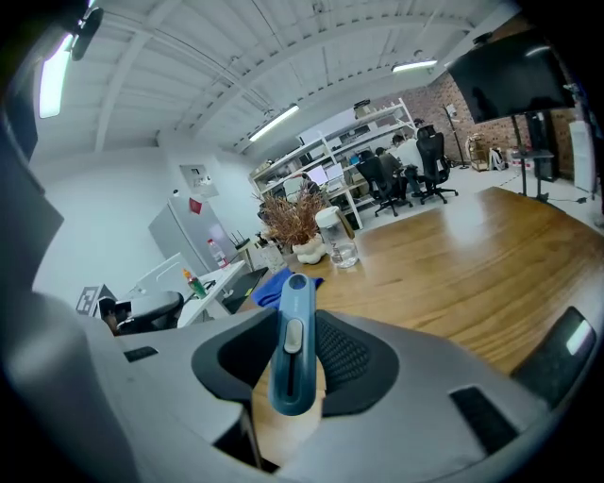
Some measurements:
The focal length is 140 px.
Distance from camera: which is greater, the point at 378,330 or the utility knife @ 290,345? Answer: The utility knife @ 290,345
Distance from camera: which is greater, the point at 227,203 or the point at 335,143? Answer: The point at 335,143
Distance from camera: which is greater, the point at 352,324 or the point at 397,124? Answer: The point at 397,124
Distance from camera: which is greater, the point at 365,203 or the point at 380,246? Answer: The point at 365,203
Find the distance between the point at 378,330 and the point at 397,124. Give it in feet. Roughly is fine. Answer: 13 feet
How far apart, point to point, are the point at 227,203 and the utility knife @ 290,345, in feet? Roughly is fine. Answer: 8 feet
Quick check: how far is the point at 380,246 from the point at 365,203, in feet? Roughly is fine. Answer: 9 feet
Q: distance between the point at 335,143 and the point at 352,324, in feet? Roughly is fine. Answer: 12 feet
